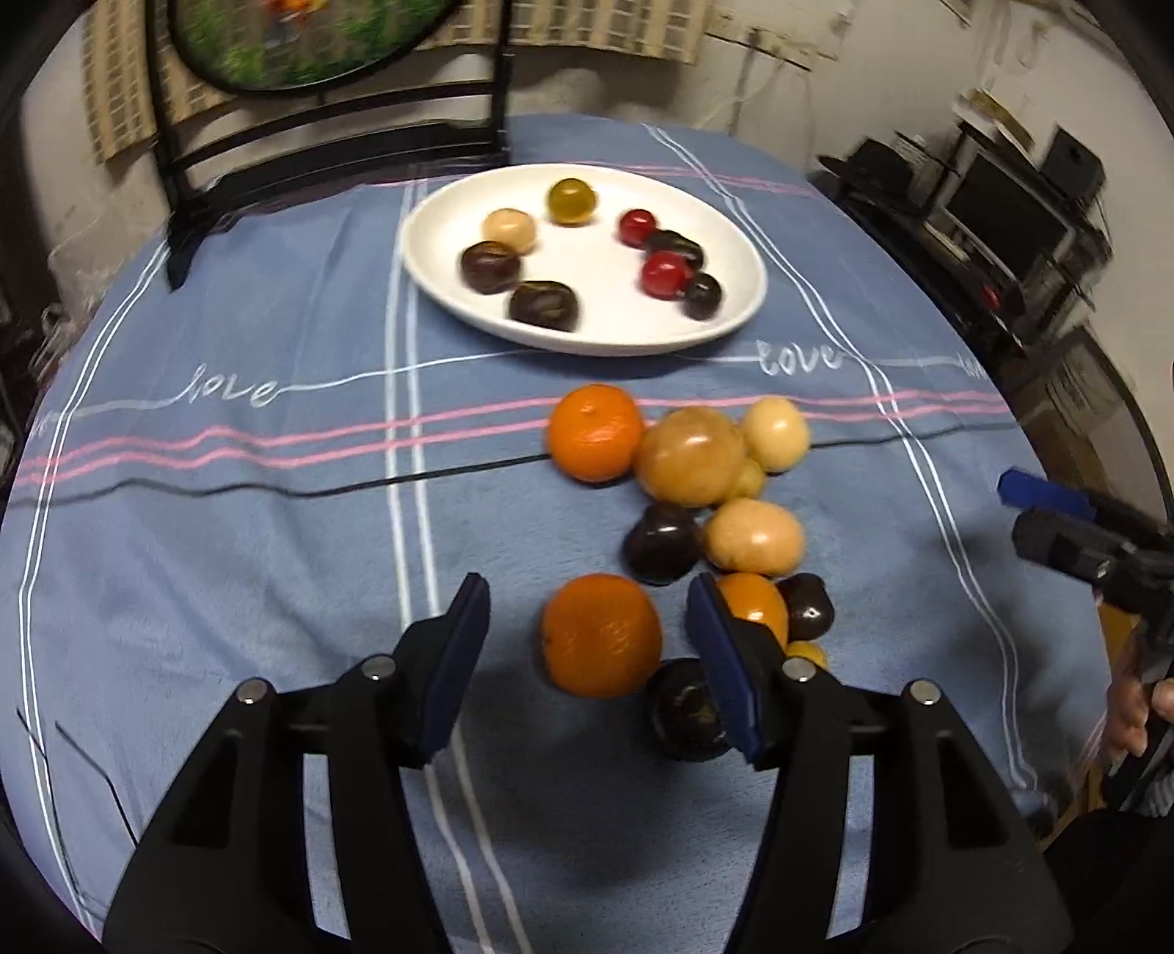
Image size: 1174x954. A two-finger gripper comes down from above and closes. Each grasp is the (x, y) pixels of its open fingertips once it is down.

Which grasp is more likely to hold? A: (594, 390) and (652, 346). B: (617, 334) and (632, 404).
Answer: B

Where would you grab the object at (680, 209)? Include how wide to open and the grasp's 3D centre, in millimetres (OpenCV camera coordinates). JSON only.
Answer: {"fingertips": [[398, 296], [528, 265]], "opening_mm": 88, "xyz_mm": [-78, -120, 266]}

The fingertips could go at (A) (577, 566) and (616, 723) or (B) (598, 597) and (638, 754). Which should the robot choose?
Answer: A

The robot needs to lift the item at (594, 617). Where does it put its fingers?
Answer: [[536, 582], [655, 703]]

